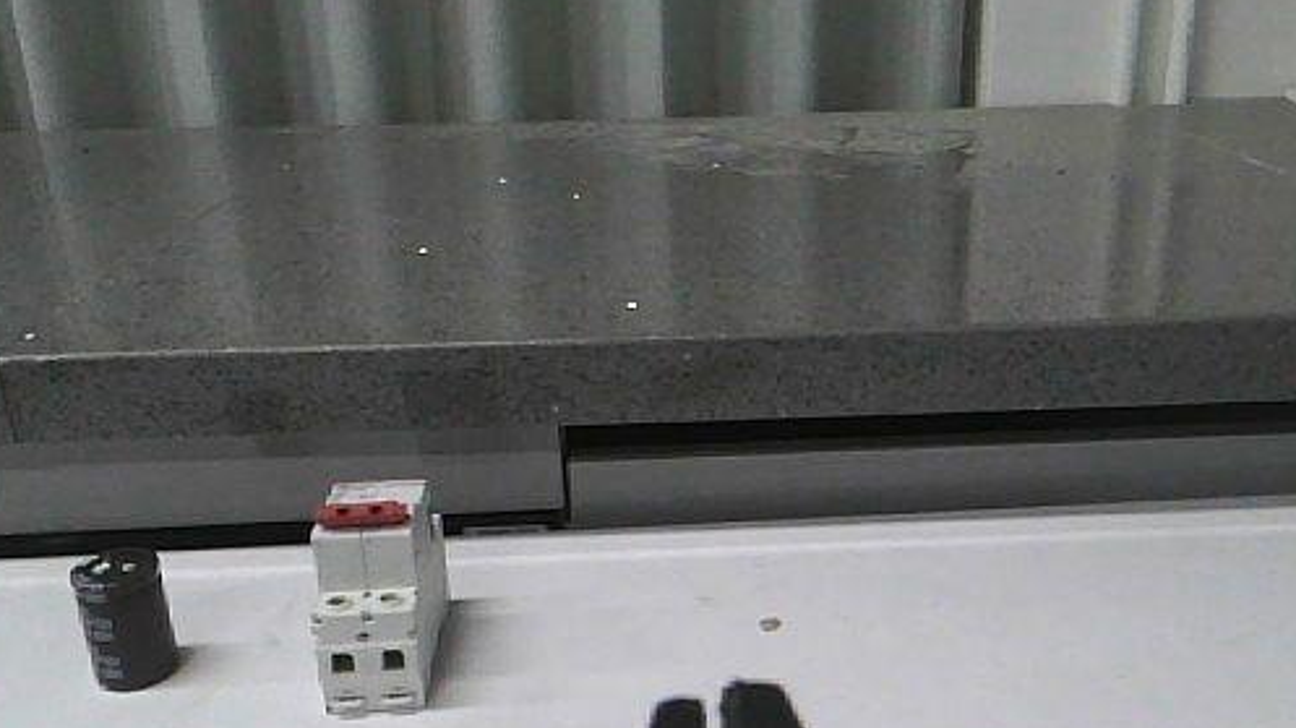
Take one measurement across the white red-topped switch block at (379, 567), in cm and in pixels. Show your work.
Physical span ≈ 8.3 cm
Edges: (379, 481), (379, 711)
Apparent span = 711 - 481 = 230 px
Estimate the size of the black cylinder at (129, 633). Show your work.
Physical span ≈ 5.2 cm
Edges: (109, 550), (143, 687)
Apparent span = √((143 - 109)² + (687 - 550)²) = 141 px
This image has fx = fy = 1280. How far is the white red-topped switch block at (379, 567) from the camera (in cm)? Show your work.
Distance = focal length · physical span / apparent span = 1280 · 8.3 / 230 = 46.2 cm
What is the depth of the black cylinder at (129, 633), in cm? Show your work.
Distance = focal length · physical span / apparent span = 1280 · 5.2 / 141 = 47.2 cm
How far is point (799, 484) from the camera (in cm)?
59.8
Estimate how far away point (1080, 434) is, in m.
0.60
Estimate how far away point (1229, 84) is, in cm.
111.5
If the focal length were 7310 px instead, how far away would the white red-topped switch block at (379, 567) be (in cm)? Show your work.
Distance = focal length · physical span / apparent span = 7310 · 8.3 / 230 = 263.8 cm
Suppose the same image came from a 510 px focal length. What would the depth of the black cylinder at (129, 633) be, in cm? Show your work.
Distance = focal length · physical span / apparent span = 510 · 5.2 / 141 = 18.8 cm
